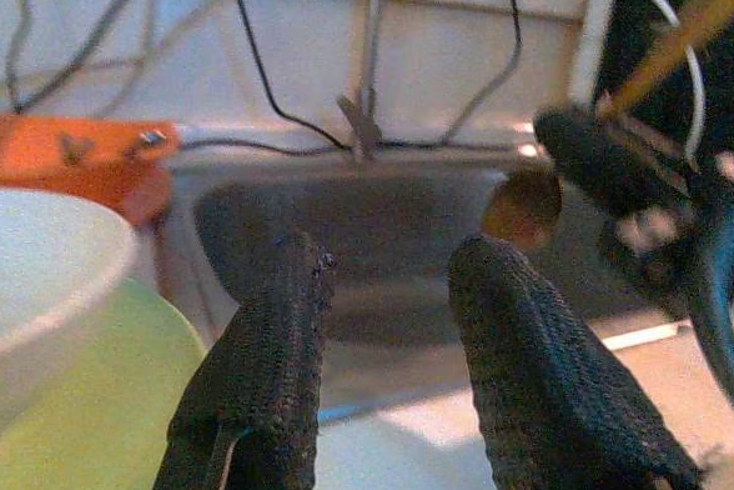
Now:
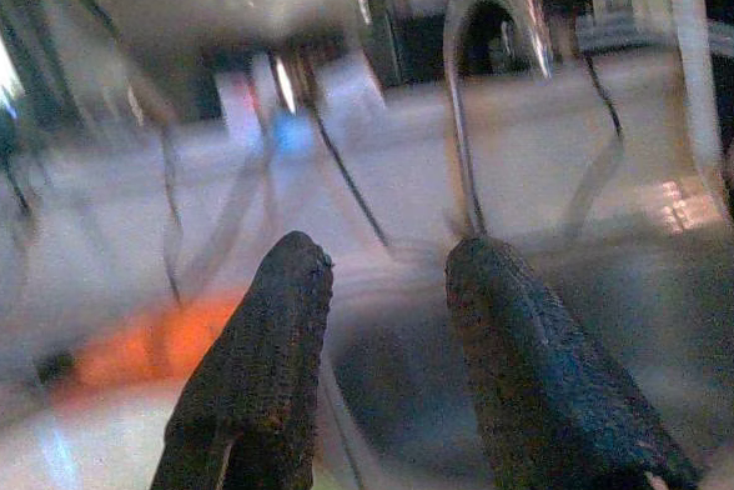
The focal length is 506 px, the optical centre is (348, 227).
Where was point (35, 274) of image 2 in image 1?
out of view
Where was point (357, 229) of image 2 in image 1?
[242, 77]
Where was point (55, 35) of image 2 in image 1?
out of view
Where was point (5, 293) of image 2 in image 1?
out of view
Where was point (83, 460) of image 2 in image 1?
out of view
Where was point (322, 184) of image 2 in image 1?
[213, 14]
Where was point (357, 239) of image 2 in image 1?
[240, 88]
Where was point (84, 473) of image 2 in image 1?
out of view
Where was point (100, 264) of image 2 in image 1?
out of view
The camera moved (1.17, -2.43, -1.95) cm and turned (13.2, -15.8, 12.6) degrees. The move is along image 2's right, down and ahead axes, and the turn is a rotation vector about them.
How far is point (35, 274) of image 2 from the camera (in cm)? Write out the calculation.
Match in image 1: out of view, so can't triangulate
Estimated depth ≈ 57.6 cm
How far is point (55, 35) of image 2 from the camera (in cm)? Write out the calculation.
Match in image 1: out of view, so can't triangulate
Estimated depth ≈ 62.3 cm
